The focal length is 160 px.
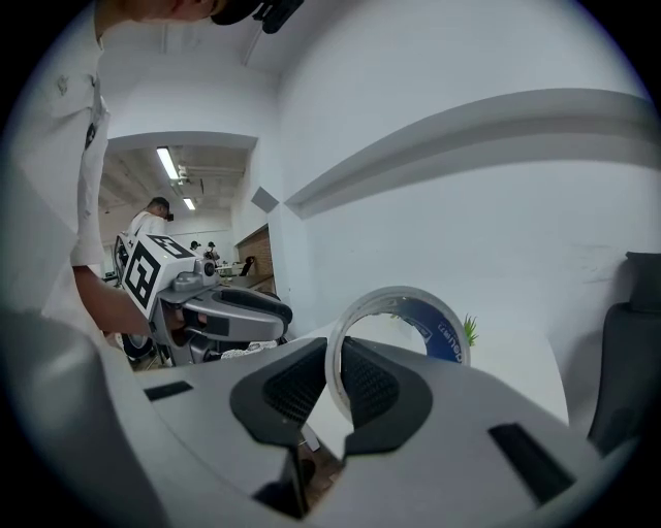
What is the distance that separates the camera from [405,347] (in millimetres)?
446

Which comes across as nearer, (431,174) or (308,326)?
(431,174)

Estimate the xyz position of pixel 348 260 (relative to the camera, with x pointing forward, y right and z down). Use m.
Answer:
(0.948, 0.092, -0.013)

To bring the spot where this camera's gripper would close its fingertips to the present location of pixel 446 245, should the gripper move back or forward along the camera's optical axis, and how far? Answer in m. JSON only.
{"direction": "forward", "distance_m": 0.408}

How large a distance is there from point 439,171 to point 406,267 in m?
0.420

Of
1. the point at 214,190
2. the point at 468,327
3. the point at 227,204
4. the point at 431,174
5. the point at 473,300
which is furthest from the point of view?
the point at 227,204

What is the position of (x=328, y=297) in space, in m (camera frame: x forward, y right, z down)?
(1.170, -0.035, 0.267)

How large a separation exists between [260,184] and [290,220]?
387 millimetres

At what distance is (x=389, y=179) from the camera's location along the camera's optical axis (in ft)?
2.124

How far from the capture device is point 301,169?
0.934 meters

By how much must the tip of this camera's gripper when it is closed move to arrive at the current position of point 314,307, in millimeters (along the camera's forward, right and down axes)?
(1274, -165, 360)

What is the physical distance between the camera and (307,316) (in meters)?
1.388

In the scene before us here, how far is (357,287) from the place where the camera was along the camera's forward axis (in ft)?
3.013

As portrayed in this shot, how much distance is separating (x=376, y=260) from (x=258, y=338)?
0.725m

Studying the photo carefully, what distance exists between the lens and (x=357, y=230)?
0.850 m

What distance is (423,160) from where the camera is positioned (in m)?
0.510

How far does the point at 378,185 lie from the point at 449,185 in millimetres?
328

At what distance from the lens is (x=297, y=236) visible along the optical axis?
131.3 centimetres

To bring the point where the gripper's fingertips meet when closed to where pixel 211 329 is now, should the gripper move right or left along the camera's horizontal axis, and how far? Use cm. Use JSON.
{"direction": "left", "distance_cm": 10.5}

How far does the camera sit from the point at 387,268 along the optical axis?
0.740 metres

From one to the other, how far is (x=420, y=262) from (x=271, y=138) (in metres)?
1.522

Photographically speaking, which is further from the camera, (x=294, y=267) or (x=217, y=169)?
(x=217, y=169)

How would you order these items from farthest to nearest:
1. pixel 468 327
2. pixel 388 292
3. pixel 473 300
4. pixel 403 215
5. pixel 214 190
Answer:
pixel 214 190 → pixel 403 215 → pixel 473 300 → pixel 468 327 → pixel 388 292

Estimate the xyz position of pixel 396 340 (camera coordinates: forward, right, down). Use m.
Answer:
(0.488, 0.217, 0.272)

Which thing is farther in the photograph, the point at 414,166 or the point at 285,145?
the point at 285,145

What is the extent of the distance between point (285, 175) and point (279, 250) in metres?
0.633

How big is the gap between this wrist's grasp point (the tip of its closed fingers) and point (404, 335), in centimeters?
52.3
